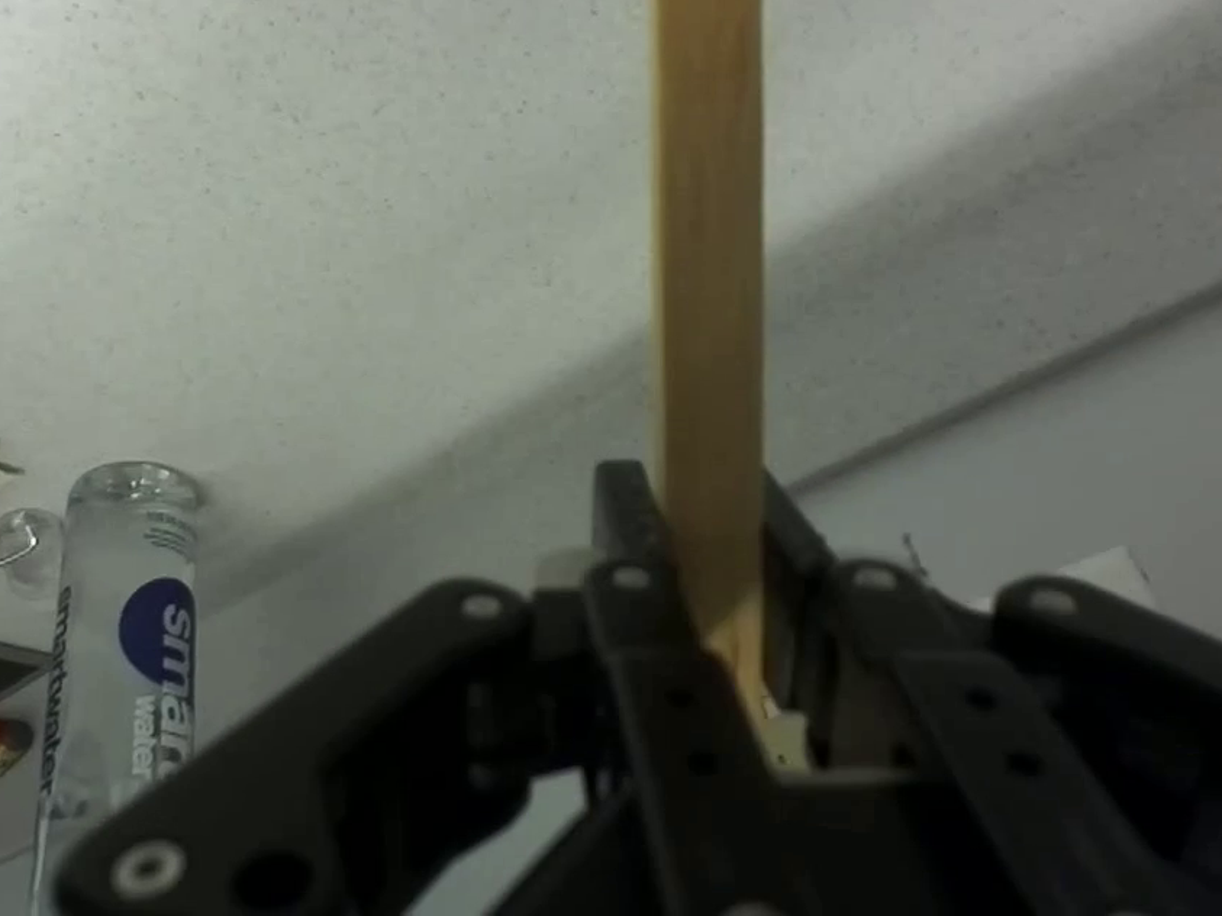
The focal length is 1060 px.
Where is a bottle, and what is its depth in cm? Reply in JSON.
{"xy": [126, 667], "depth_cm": 53.3}
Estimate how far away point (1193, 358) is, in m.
0.43
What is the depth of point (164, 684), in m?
0.54
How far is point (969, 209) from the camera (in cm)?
50.1
